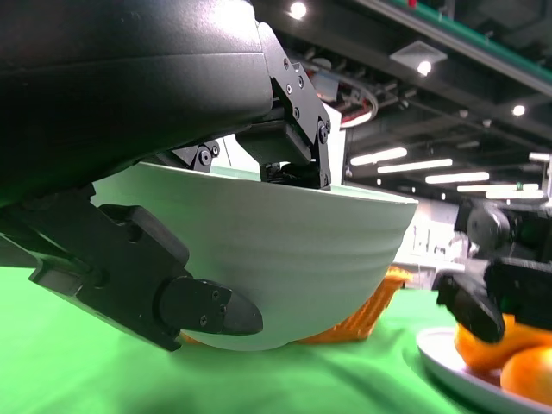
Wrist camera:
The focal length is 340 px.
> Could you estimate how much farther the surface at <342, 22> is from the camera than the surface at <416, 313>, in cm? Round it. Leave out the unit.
230
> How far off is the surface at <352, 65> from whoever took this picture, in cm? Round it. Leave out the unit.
358
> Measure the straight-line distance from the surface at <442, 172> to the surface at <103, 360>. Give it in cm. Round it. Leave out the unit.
559
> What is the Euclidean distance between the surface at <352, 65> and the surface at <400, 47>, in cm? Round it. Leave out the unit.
71
